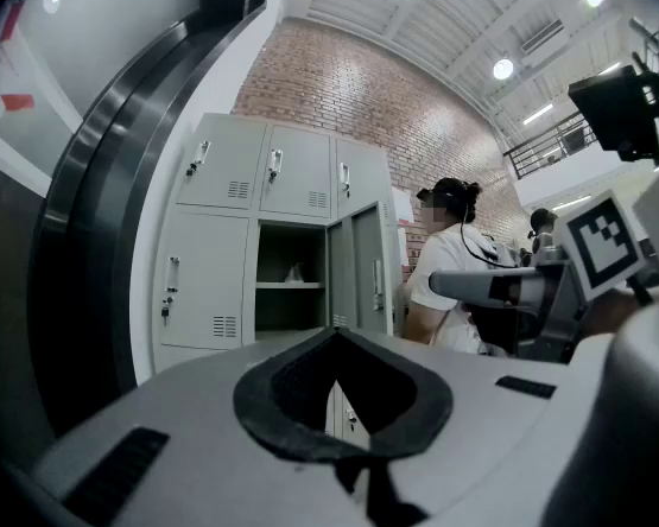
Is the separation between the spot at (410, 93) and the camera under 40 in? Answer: no
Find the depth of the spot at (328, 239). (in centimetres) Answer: About 63.5 cm.
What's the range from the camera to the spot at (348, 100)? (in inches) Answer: I'd say 53.2 in.
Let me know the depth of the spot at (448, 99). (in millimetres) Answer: It's roughly 2495 mm from the lens.
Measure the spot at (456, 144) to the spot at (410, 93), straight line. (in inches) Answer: That's roughly 42.3 in.
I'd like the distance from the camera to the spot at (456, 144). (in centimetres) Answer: Depth: 204.9 cm.
